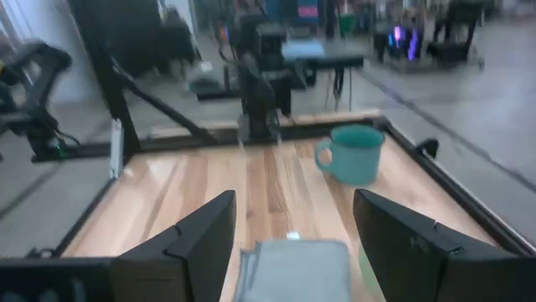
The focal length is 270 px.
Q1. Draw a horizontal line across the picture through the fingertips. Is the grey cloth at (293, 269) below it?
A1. yes

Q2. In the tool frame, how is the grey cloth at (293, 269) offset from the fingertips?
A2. right 2.5 centimetres, down 24.3 centimetres and forward 21.6 centimetres

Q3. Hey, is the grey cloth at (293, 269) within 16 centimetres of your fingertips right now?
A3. no

